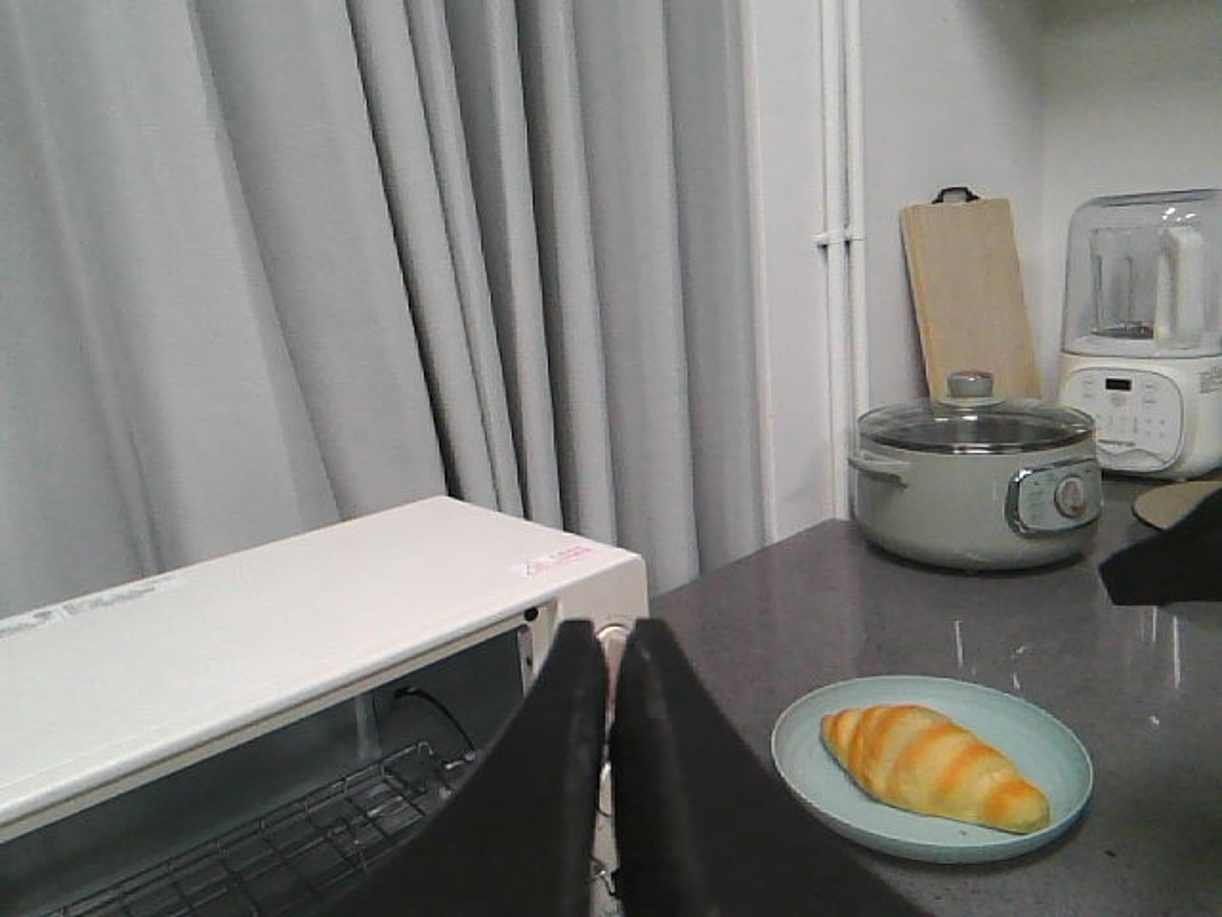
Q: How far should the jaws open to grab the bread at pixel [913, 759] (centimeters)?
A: 5.9
